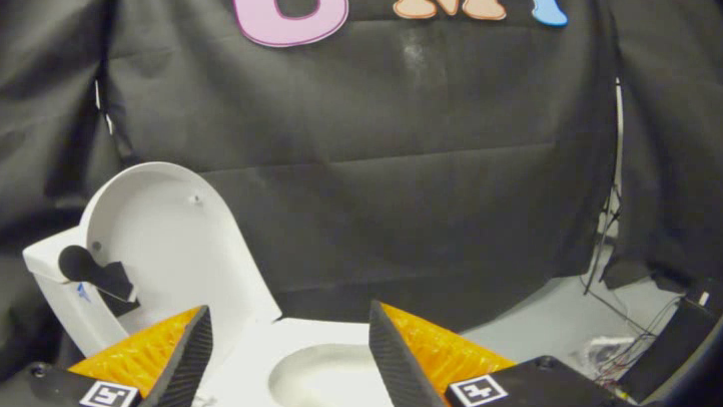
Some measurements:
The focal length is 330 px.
Input: How far is the spot at pixel (95, 36) located from the tank near (52, 268), in inches? No need to be exact.
Output: They're about 26 inches apart.
Input: The tank near (52, 268) and the spot at pixel (261, 78): which of them is farther from the lens?
Output: The farther one is the spot at pixel (261, 78).
Input: Give the depth of the spot at pixel (474, 301) relative to the camera. [inches] No need to be exact.
Output: The spot at pixel (474, 301) sits about 36 inches away.
Input: From the camera, how far is the spot at pixel (200, 280), in inches? No need to be exact.
Output: The depth is 20 inches.
Input: Please tell me the depth of the spot at pixel (346, 403) as seen from the camera. [inches] No need to be exact.
Output: It's about 20 inches away.
Input: Is the spot at pixel (553, 296) further back in the scene than the spot at pixel (95, 36)?
Output: yes
Input: How far off is the spot at pixel (479, 316) from whoever took this picture, in inches? No need to be exact.
Output: It's about 37 inches away.
